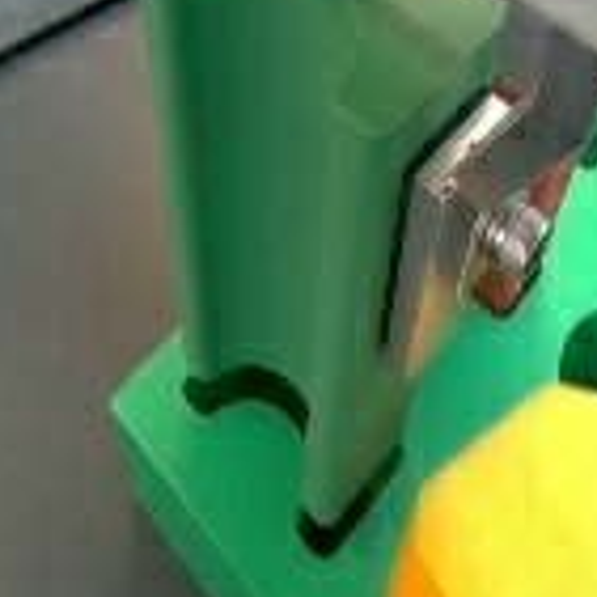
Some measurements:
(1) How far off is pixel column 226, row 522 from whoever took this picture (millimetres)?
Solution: Close to 184 mm.
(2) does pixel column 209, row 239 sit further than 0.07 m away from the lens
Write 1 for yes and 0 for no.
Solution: 1
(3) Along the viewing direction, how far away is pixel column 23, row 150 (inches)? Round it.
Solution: I'd estimate 12 in.
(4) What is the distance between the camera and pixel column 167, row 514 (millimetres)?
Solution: The camera is 211 mm from pixel column 167, row 514.
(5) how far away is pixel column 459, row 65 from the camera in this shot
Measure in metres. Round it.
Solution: I'd say 0.11 m.
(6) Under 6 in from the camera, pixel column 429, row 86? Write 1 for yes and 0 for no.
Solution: 1
